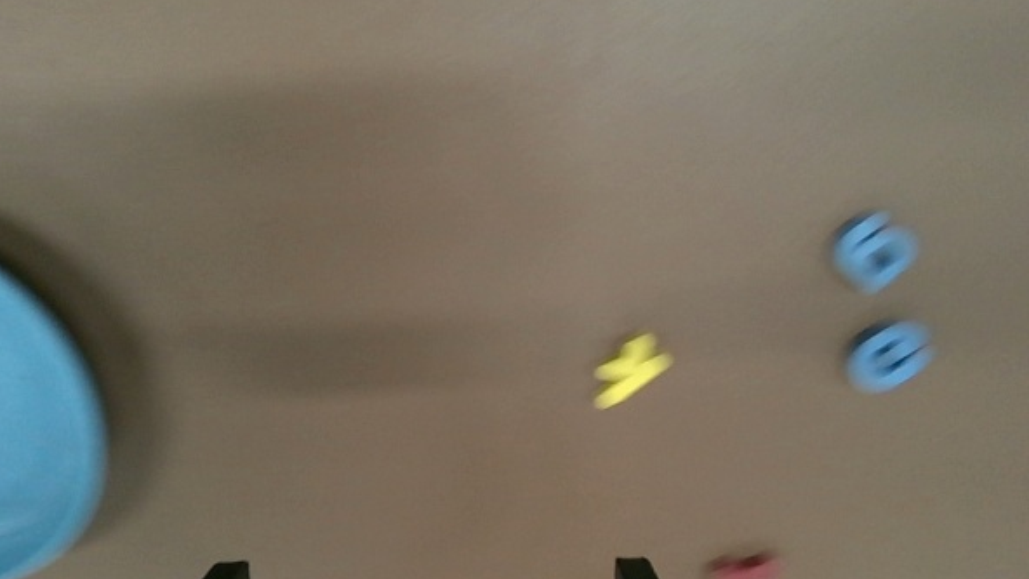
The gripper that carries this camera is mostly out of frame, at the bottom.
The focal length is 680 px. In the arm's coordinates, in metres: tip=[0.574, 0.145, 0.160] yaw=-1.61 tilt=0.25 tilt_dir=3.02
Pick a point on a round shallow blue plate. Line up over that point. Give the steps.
Round shallow blue plate: at (11, 425)
Spot straight below the gripper: (456, 332)
Gap right in the picture ≈ -0.219 m
Gap up in the picture ≈ -0.043 m
Picture right, in the arm's axes = (cos(yaw), sin(yaw)) = (cos(-1.61), sin(-1.61)) = (-0.039, -0.999)
Picture up, in the arm's axes = (-sin(yaw), cos(yaw)) = (0.999, -0.039)
Move = gap right × picture right + gap up × picture up = -0.219 × (-0.039, -0.999) + (-0.043) × (0.999, -0.039) = (-0.034, 0.220) m
New position = tip + move = (0.574, 0.145) + (-0.034, 0.220) = (0.540, 0.365) m
Length of the move = √((-0.034)² + 0.220²) = 0.223 m
Lined up already (within 0.02 m)? 0.223 ≥ 0.02, so no
